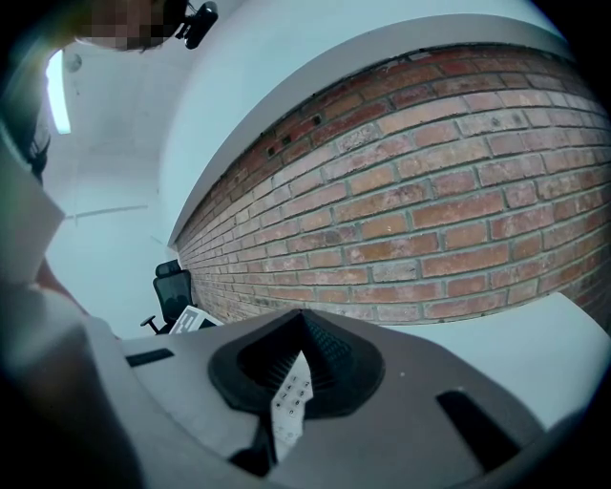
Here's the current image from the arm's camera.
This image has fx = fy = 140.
> the spot at (378, 257) further from lens than the spot at (270, 231)
no
> the spot at (185, 244) further from lens than the spot at (363, 213)
yes
> the spot at (219, 196) further from lens than the spot at (266, 188)
yes
> Need depth of the spot at (407, 258) from the camera. Answer in centimetres.
29.7 cm
